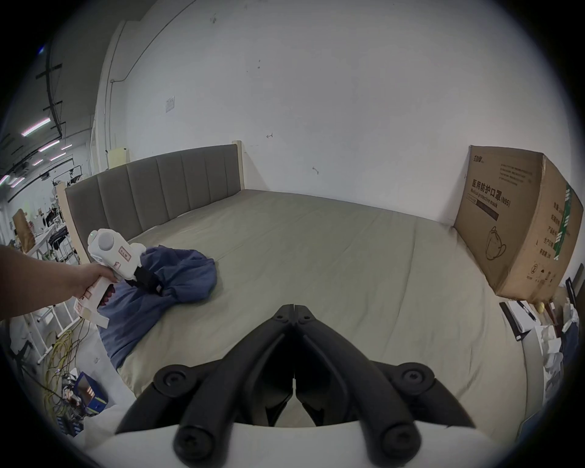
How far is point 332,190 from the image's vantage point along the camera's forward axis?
1.04 meters

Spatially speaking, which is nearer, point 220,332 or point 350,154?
point 220,332

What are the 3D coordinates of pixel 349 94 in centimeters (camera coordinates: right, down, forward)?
(32.2, -78.2, 72.7)

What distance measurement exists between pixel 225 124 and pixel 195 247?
112.4 cm

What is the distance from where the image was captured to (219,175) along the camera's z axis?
41.23 inches

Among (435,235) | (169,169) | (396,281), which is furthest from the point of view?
(169,169)

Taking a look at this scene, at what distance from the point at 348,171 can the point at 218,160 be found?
82.6 centimetres

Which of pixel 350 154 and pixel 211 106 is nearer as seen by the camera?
pixel 350 154

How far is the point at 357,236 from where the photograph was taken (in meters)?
0.62

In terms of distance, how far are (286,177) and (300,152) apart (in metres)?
0.20

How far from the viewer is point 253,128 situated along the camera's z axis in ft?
3.52

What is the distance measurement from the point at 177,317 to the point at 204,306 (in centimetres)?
7.0

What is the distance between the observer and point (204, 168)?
3.041 feet

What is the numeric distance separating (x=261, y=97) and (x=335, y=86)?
50.8cm

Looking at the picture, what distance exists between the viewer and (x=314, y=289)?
1.294 feet

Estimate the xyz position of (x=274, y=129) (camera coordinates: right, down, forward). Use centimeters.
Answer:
(-12.0, -70.1, 101.6)

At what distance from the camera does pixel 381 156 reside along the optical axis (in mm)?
817

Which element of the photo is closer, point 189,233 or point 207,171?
point 189,233

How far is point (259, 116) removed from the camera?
1.01m

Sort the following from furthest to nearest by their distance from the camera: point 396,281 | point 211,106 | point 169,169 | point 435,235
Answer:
1. point 211,106
2. point 169,169
3. point 435,235
4. point 396,281

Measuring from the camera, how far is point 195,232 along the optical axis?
0.65 metres

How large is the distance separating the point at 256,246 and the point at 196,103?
1.61 meters

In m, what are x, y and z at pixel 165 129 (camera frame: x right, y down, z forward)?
(-1.564, -1.299, 1.499)
